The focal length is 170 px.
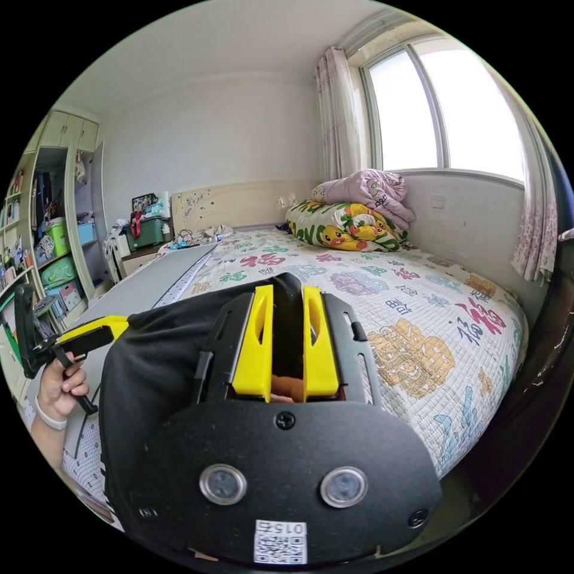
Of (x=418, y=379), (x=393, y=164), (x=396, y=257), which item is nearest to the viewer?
(x=418, y=379)

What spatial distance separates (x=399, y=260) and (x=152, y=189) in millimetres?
2968

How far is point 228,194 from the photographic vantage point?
2001mm

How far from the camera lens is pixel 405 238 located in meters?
1.125

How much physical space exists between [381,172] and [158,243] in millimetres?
2558

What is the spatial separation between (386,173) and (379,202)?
0.889 feet

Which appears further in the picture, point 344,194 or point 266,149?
point 266,149

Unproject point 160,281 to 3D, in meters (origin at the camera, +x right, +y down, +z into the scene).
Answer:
(-0.637, -0.046, 0.703)

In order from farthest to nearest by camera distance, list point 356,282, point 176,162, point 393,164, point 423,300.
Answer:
point 176,162
point 393,164
point 356,282
point 423,300

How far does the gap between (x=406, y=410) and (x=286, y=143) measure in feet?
9.218

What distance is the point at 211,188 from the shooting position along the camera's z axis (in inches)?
75.42

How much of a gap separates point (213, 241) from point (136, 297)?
3.898 feet

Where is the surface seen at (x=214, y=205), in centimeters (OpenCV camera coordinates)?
(-100.7, -116.6, 200.5)

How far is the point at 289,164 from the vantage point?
2011mm

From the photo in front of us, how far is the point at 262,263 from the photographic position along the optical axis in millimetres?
834

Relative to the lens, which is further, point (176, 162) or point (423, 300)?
point (176, 162)

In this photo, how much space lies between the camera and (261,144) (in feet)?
5.881

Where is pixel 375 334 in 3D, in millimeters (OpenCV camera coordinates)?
(193, 96, 341)

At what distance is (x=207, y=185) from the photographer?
6.188 feet

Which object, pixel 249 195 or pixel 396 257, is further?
pixel 249 195

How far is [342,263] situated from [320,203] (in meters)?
0.942

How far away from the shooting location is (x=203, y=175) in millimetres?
1813
